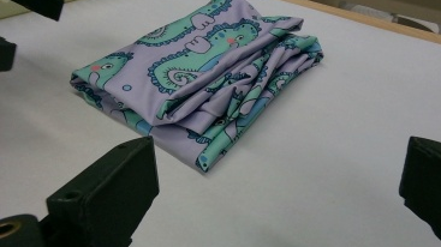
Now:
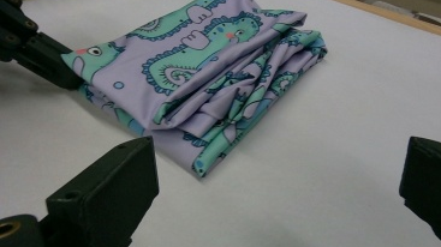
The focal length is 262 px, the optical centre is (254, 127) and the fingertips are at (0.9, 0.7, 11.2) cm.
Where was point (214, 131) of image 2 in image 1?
[216, 129]
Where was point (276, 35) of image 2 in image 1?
[274, 39]
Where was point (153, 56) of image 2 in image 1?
[158, 60]
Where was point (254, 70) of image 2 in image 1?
[250, 70]
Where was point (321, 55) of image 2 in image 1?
[317, 60]
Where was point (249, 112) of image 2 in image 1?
[245, 109]
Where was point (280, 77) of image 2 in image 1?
[277, 77]
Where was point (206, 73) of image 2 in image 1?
[207, 75]
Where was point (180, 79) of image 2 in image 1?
[182, 80]
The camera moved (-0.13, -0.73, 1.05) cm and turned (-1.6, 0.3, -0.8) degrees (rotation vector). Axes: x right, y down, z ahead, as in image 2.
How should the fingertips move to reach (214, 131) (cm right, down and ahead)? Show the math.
Same point in image 1: (216, 129)
Lens distortion: small
Corrected for the turn = (216, 129) rotated by (1.6, -0.3, 0.8) degrees = (215, 121)
Disparity in y = 121 - 131 = -10 px
Pixels from centre = 121 - 127 = -6 px
Depth = (focal length * move down - pixels from centre * move ahead) / disparity = (262 * (-0.73) - (-6) * 1.05) / (-10) = (-191.26 - (-6.3)) / (-10) = -184.96 / (-10) = 18.5 cm
Right of the camera = (x - centre x) * depth / focal length = (214 - 254) * 18.5 / 262 = -2.8 cm
Down from the camera = (y - centre y) * depth / focal length = (131 - 127) * 18.5 / 262 = 0.3 cm
From the fingertips = (right, down, depth) - fingertips = (-2.8, 0.3, 18.5) - (0.9, 0.7, 11.2) = (-3.7, -0.4, 7.3) cm
Between the fingers? no
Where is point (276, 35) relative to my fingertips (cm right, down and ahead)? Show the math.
Same point in image 1: (274, 39)
Lens distortion: small
Corrected for the turn = (274, 39) rotated by (1.6, -0.3, 0.8) degrees = (274, 31)
Disparity in y = 31 - 35 = -4 px, too small to triangulate
Depth: about 23.5 cm
Right of the camera: about 2.0 cm
Down from the camera: about -8.4 cm
From the fingertips = (right, down, depth) - fingertips = (2.0, -8.4, 23.5) - (0.9, 0.7, 11.2) = (1.1, -9.1, 12.3) cm
Between the fingers? no
